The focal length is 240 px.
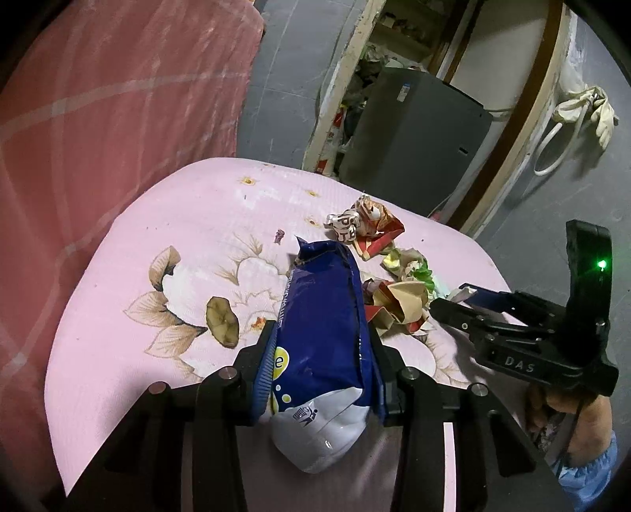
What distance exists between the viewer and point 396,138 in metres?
0.924

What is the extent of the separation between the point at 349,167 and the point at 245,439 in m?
1.476

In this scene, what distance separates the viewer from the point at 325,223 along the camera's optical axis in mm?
219

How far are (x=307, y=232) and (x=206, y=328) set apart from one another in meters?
0.117

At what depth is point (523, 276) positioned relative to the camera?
677 mm

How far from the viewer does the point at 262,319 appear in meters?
0.124

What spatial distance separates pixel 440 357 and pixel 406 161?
1.091 m

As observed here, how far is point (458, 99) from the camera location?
30.27 inches

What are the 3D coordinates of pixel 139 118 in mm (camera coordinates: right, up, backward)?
(-152, 126, -136)

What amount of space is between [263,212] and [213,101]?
25.5 cm

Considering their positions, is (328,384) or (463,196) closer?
(328,384)

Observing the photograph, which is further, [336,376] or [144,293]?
[144,293]

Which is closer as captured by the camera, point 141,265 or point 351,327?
point 351,327

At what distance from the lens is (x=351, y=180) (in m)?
1.325

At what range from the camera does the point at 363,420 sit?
0.233 ft

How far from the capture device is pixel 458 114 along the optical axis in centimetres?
82.5

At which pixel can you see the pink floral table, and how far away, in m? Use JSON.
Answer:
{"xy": [157, 220], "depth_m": 0.149}

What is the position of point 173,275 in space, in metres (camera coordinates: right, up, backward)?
(-0.081, -0.005, -0.120)
